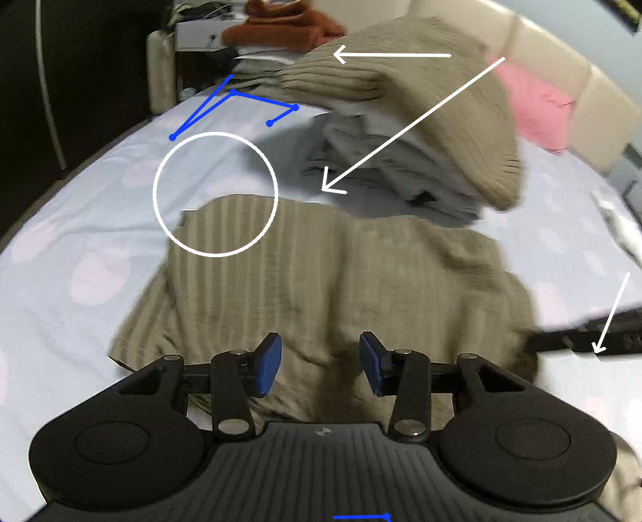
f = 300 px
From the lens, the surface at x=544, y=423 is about 0.050 m away.
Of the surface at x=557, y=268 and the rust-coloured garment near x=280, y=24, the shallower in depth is the surface at x=557, y=268.
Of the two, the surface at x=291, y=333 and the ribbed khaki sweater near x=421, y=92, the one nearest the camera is the surface at x=291, y=333.
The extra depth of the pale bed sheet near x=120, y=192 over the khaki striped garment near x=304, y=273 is 0.104 m.
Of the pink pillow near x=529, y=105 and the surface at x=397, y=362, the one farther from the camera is the pink pillow near x=529, y=105.
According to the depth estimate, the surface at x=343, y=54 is 0.254 m from the camera.
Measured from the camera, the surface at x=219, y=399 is 0.070 m away.
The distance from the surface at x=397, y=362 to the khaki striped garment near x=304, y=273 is 0.111 m.
